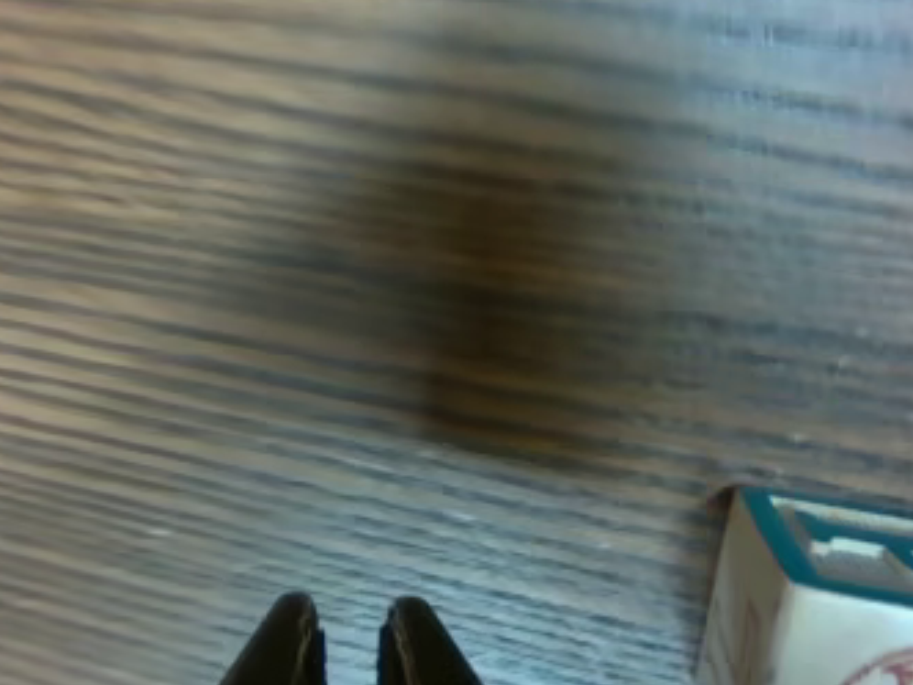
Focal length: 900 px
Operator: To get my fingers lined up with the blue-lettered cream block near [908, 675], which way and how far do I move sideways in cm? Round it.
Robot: Close to 5cm to the right.
